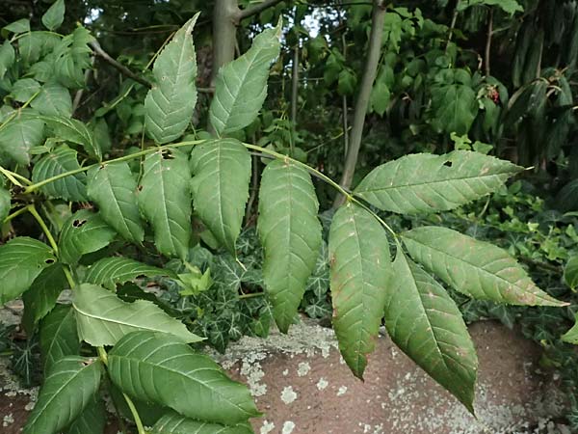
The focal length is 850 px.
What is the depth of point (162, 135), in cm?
53.6
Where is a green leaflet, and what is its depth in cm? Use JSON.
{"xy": [356, 282], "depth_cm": 49.3}
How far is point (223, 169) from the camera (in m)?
0.51
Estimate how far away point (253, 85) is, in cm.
53.9
